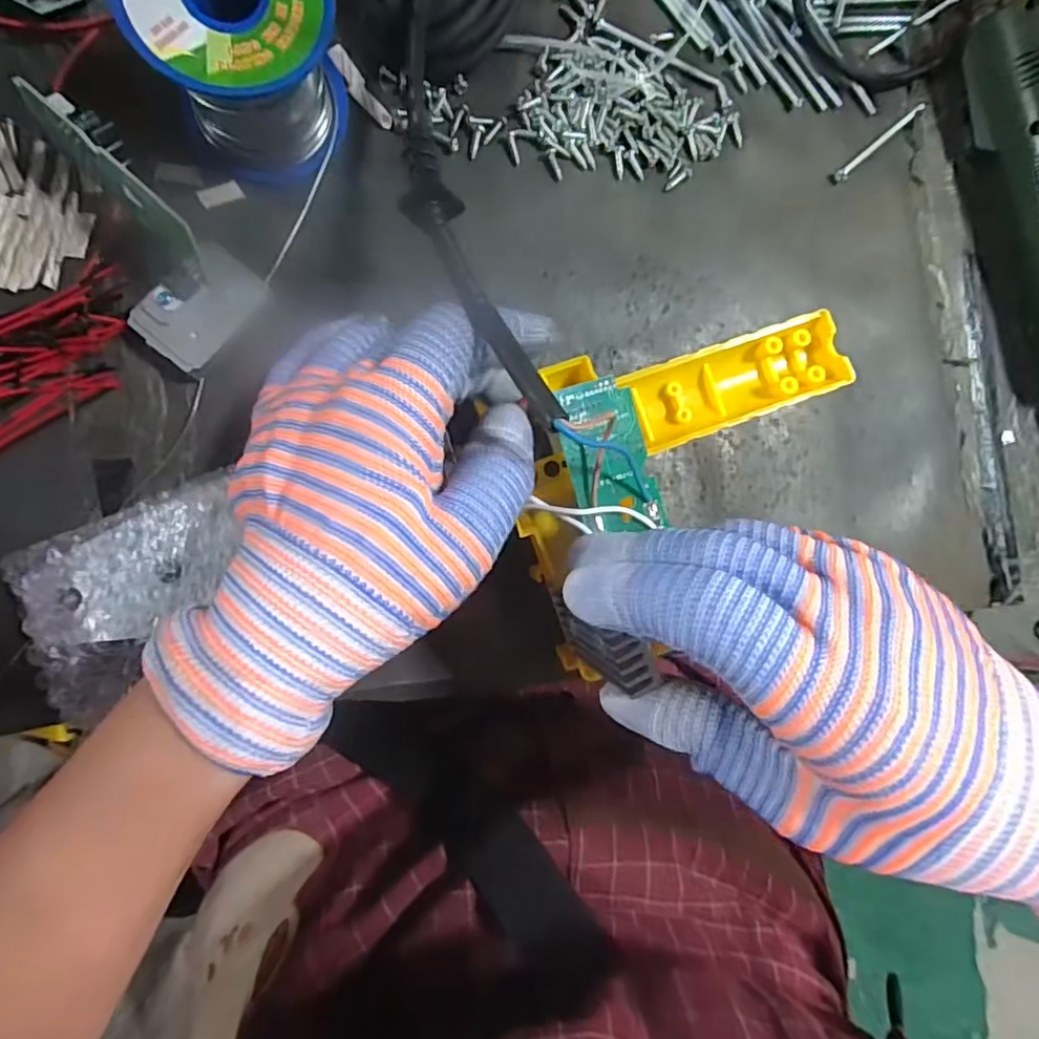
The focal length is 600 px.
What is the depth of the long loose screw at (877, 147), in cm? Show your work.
Edge pixels: (830, 183), (927, 105)
Real size ≈ 6.1 cm
Apparent size = √((927 − 830)² + (183 − 105)²) = 124 px
Depth = focal length × real size ÷ apparent size = 600 × 6.1 ÷ 124 = 29.5 cm
